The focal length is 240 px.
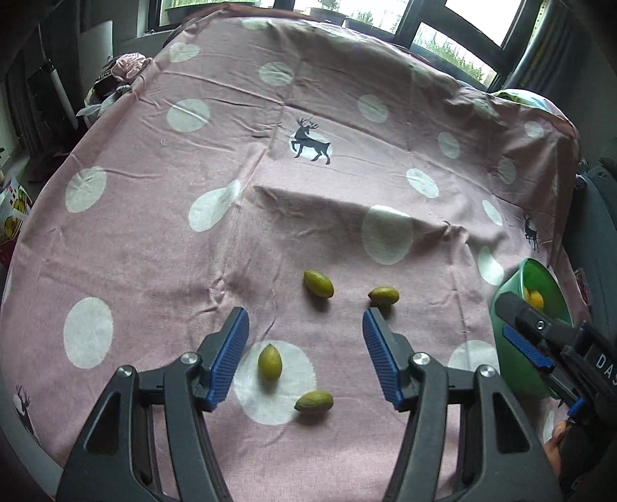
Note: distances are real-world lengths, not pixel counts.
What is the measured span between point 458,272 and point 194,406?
0.938 ft

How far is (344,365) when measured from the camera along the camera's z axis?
0.595 ft

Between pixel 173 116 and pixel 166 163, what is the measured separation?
8.9 cm

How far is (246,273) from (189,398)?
13.5 cm

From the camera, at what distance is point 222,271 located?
172 millimetres

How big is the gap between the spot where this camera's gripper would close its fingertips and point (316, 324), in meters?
0.072

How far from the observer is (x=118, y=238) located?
0.615 feet

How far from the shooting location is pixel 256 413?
142mm

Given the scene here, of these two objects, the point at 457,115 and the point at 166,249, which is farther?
the point at 457,115

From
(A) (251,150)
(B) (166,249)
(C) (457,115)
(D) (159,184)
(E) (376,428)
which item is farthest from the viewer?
(C) (457,115)

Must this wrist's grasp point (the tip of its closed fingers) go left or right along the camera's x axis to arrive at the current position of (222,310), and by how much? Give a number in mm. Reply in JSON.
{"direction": "left", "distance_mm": 63}

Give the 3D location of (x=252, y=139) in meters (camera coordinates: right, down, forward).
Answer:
(-0.084, -0.165, 0.312)

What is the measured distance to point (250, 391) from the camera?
0.496 feet

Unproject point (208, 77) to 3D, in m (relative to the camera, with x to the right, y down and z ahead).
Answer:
(-0.174, -0.300, 0.296)

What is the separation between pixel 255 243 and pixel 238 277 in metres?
0.038

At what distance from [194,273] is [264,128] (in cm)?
25.8

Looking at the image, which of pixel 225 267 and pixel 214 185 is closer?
pixel 225 267

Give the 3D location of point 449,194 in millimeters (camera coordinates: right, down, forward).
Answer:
(253, -106, 365)

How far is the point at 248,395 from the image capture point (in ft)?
0.488

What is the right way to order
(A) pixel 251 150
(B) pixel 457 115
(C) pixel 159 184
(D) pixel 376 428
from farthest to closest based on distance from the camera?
(B) pixel 457 115 > (A) pixel 251 150 > (C) pixel 159 184 > (D) pixel 376 428

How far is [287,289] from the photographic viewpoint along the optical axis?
207mm

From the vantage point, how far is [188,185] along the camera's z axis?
0.245m

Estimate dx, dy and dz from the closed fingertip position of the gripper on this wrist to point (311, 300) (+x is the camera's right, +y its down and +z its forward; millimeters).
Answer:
(2, 8, 78)

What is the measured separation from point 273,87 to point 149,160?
0.249 m

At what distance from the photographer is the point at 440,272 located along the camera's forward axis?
0.814 feet

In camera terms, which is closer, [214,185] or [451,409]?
[451,409]

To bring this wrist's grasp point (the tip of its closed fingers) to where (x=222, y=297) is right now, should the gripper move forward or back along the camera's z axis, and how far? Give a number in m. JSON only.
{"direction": "forward", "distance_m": 0.034}
